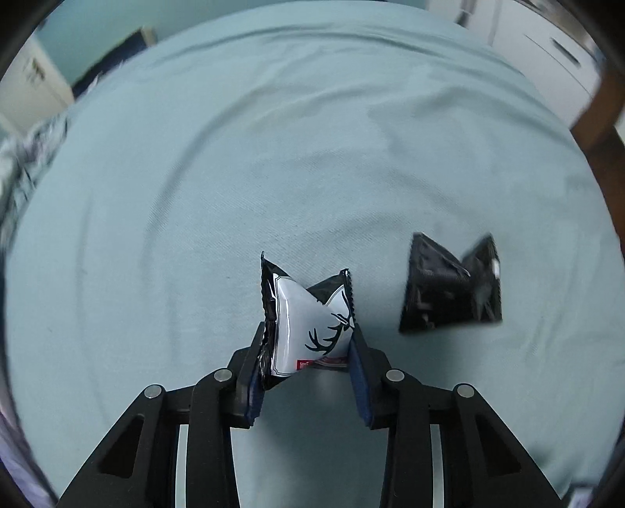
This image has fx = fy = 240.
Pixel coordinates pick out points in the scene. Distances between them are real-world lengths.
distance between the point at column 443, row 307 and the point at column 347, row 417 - 0.077 metres
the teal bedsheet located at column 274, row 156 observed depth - 0.157 metres
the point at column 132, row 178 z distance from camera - 0.168 metres
